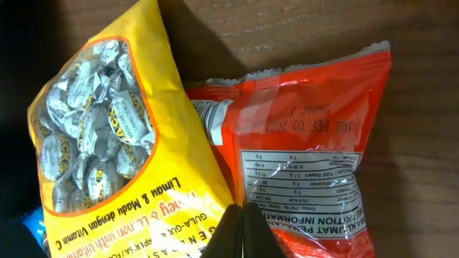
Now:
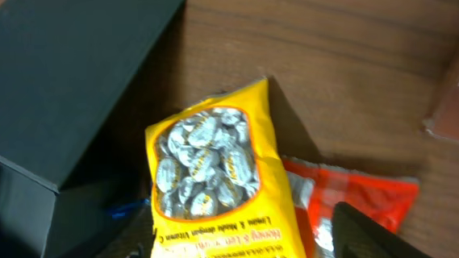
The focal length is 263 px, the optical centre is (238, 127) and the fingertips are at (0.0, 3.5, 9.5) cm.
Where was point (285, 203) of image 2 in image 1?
[194, 149]
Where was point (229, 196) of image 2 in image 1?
[127, 163]
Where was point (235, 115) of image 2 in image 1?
[114, 48]
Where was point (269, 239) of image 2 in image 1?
[184, 207]
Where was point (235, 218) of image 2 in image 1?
[135, 192]
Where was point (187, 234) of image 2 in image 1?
[85, 229]
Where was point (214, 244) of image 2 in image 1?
[120, 234]
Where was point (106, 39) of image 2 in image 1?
out of view
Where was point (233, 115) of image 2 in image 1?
[111, 49]
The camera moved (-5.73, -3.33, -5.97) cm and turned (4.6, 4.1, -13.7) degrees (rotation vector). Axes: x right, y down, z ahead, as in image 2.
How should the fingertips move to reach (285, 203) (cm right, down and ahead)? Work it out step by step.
In image 1: (194, 149)
Lens distortion: small
Corrected for the turn = (194, 149) rotated by (-4.6, -4.1, 13.7) degrees = (167, 157)
Shift in x = 167 - 285 = -118 px
Pixels from centre = 167 - 238 = -71 px
Depth = (focal length * move right - pixels from centre * move ahead) / shift = (263 * (-5.73) - (-71) * (-5.97)) / (-118) = (-1506.99 - 423.87) / (-118) = -1930.86 / (-118) = 16.4 cm
Right of the camera = (x - centre x) * depth / focal length = (285 - 238) * 16.4 / 263 = 2.9 cm
Down from the camera = (y - centre y) * depth / focal length = (203 - 127) * 16.4 / 263 = 4.7 cm
From the fingertips = (right, down, depth) - fingertips = (2.9, 4.7, 16.4) - (0.0, 3.5, 9.5) = (2.9, 1.2, 6.9) cm
Would closing now pinch that exact spot? no
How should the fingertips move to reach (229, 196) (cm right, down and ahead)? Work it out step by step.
In image 1: (127, 163)
Lens distortion: small
Corrected for the turn = (127, 163) rotated by (-4.6, -4.1, 13.7) degrees = (95, 155)
Shift in x = 95 - 229 = -134 px
Pixels from centre = 95 - 238 = -143 px
Depth = (focal length * move right - pixels from centre * move ahead) / shift = (263 * (-5.73) - (-143) * (-5.97)) / (-134) = (-1506.99 - 853.71) / (-134) = -2360.7 / (-134) = 17.6 cm
Right of the camera = (x - centre x) * depth / focal length = (229 - 238) * 17.6 / 263 = -0.6 cm
Down from the camera = (y - centre y) * depth / focal length = (196 - 127) * 17.6 / 263 = 4.6 cm
From the fingertips = (right, down, depth) - fingertips = (-0.6, 4.6, 17.6) - (0.0, 3.5, 9.5) = (-0.6, 1.1, 8.1) cm
Would closing now pinch that exact spot? no
